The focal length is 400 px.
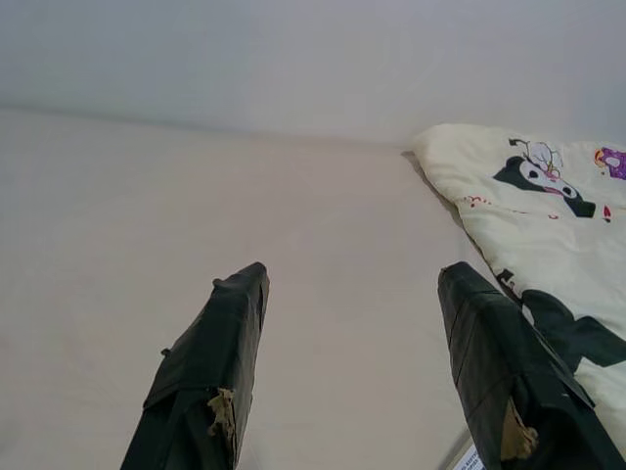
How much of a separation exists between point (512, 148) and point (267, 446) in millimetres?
731

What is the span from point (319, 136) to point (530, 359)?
81.5cm

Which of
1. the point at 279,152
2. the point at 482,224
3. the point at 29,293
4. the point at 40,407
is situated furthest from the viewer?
the point at 279,152

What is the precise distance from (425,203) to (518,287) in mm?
241

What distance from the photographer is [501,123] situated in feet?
2.83

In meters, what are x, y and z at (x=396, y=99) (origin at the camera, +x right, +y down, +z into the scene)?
(0.171, -0.272, 0.814)

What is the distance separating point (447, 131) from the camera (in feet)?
2.65

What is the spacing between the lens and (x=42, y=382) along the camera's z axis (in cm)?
36.7

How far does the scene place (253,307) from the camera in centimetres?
8.6

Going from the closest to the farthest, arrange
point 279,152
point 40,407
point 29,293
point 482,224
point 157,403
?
point 157,403 < point 40,407 < point 29,293 < point 482,224 < point 279,152

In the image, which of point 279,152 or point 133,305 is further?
point 279,152

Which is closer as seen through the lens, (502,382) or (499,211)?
(502,382)

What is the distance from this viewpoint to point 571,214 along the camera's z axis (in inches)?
26.50

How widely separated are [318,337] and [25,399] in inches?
11.26

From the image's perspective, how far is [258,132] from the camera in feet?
2.74

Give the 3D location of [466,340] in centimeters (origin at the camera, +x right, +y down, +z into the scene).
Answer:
(3.3, 2.4, 8.5)

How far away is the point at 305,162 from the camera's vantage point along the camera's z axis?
0.78 m

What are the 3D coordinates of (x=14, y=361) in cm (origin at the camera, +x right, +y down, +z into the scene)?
(-29.2, 12.7, 37.8)

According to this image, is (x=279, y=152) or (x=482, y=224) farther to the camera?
(x=279, y=152)

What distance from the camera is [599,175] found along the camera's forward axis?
82.3cm

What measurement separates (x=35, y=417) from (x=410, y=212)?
57.4 cm

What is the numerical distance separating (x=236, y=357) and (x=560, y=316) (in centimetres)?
52.7

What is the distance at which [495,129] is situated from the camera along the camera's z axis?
82.9 centimetres
